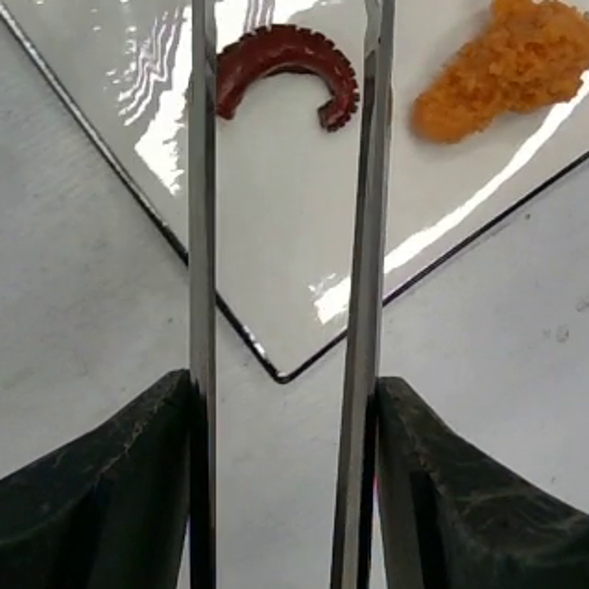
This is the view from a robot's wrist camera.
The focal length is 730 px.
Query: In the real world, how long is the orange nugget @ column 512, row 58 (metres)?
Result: around 0.059 m
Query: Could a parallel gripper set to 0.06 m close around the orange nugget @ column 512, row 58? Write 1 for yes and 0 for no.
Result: 1
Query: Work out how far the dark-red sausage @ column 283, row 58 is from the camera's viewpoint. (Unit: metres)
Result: It's roughly 0.254 m from the lens.
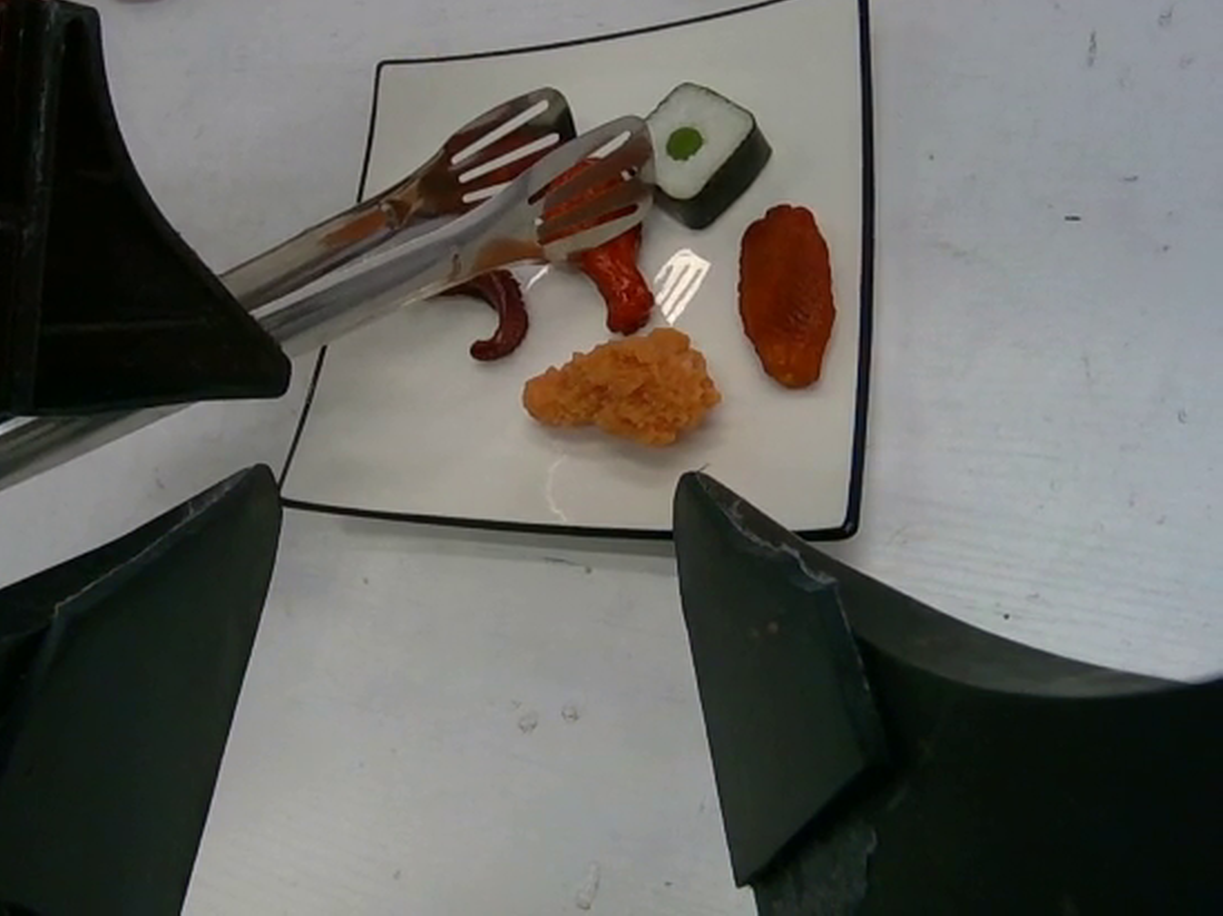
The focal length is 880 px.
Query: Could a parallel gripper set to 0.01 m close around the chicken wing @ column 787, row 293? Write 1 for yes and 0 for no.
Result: 0
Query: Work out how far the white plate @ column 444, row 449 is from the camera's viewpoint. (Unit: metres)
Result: It's roughly 0.338 m from the lens.
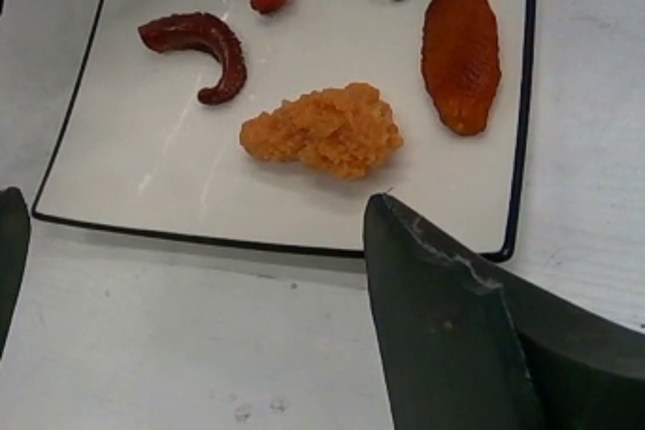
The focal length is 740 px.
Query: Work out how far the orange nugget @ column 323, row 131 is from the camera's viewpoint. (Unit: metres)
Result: It's roughly 0.286 m from the lens.
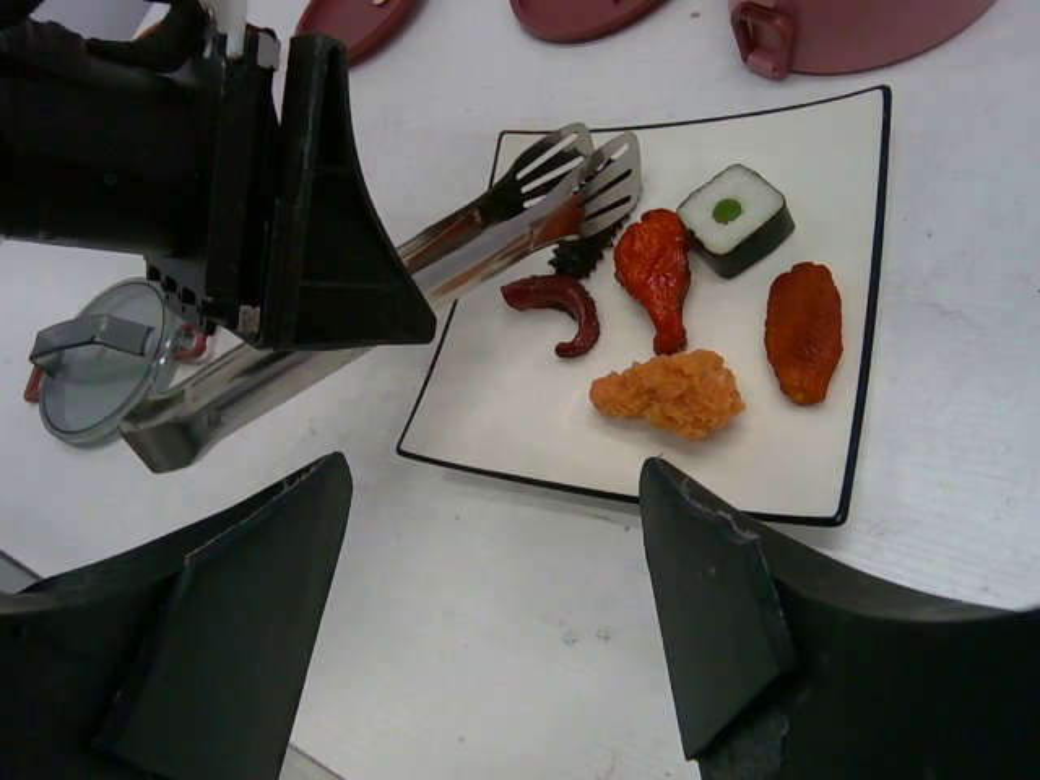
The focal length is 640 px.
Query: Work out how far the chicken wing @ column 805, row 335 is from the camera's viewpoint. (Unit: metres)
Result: It's roughly 0.269 m from the lens.
